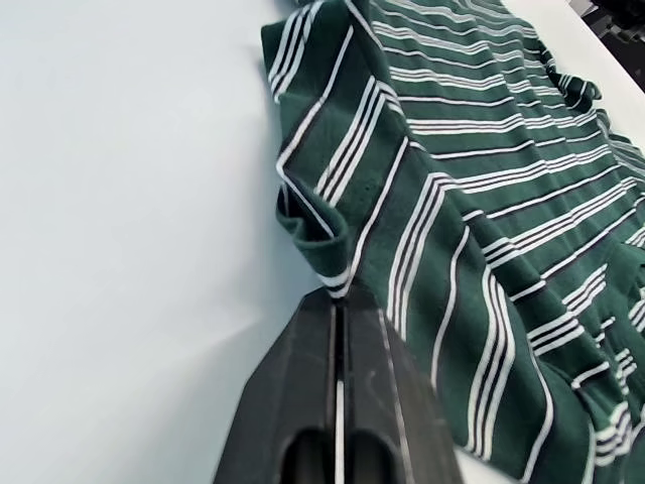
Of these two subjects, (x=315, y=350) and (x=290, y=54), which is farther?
(x=290, y=54)

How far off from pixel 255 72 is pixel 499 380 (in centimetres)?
15.9

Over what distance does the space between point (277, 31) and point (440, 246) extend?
0.359 ft

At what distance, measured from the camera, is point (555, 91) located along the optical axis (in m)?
0.32

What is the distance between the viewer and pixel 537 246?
18.1 cm

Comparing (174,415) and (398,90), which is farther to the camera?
(398,90)

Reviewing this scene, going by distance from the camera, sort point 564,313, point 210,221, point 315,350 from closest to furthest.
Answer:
point 315,350, point 210,221, point 564,313

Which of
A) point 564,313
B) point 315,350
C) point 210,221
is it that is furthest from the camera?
point 564,313

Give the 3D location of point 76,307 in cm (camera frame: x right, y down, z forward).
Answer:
(-6.5, 1.1, 7.9)

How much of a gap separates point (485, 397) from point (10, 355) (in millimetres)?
143

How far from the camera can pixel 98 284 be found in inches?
3.25

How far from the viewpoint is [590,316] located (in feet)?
0.59

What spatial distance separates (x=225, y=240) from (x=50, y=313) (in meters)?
0.05

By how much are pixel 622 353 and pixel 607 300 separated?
1.29 inches

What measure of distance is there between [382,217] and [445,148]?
0.10 meters

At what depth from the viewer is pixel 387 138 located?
0.13m

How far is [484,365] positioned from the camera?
115 millimetres

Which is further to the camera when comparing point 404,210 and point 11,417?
point 404,210

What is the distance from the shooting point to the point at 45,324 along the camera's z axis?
75mm

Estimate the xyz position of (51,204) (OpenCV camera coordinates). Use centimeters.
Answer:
(-7.7, -1.7, 8.5)

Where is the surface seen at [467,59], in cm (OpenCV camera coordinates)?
(10.6, -15.6, 23.4)

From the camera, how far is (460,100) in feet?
0.69

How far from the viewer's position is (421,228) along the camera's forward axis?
4.81 inches
